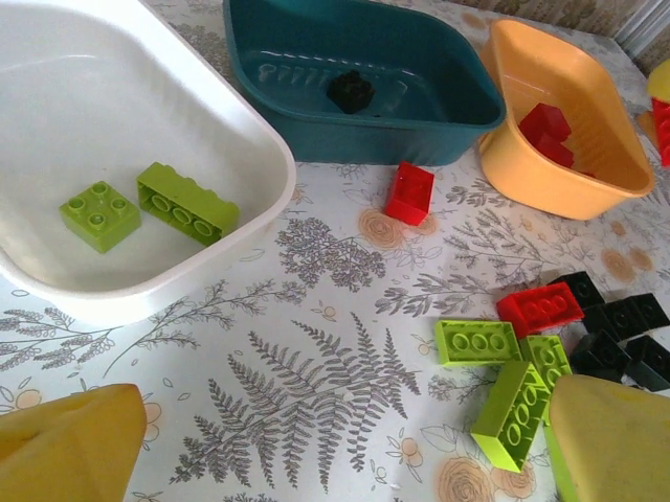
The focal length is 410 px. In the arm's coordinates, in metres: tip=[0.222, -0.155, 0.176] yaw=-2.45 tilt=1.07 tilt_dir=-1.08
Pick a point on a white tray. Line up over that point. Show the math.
White tray: pixel (106, 94)
Going straight down, the gripper lands at: (249, 471)
Gap right in the picture ~ -0.140 m
Gap up in the picture ~ 0.254 m
Picture right, in the arm's axes = (cos(yaw), sin(yaw)) = (cos(-2.45), sin(-2.45)) = (-0.770, -0.638)
Picture up, in the arm's axes = (-sin(yaw), cos(yaw)) = (0.638, -0.770)
Move = gap right * picture right + gap up * picture up = -0.140 * (-0.770, -0.638) + 0.254 * (0.638, -0.770) = (0.270, -0.106) m
New position = tip + move = (0.222, -0.155) + (0.270, -0.106) = (0.492, -0.261) m
Distance to move = sqrt(0.270**2 + (-0.106)**2) = 0.290 m
Lined up to begin with (within 0.02 m)? 0.290 >= 0.02, so no
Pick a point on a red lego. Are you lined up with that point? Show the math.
Red lego: pixel (408, 201)
Going straight down, the gripper lands at: (249, 471)
Gap right in the picture ~ 0.103 m
Gap up in the picture ~ 0.194 m
Picture right, in the arm's axes = (cos(yaw), sin(yaw)) = (cos(-2.45), sin(-2.45)) = (-0.770, -0.638)
Picture up, in the arm's axes = (-sin(yaw), cos(yaw)) = (0.638, -0.770)
Move = gap right * picture right + gap up * picture up = 0.103 * (-0.770, -0.638) + 0.194 * (0.638, -0.770) = (0.044, -0.215) m
New position = tip + move = (0.222, -0.155) + (0.044, -0.215) = (0.266, -0.370) m
Distance to move = sqrt(0.044**2 + (-0.215)**2) = 0.219 m
Lined up (within 0.02 m)? 0.219 >= 0.02, so no
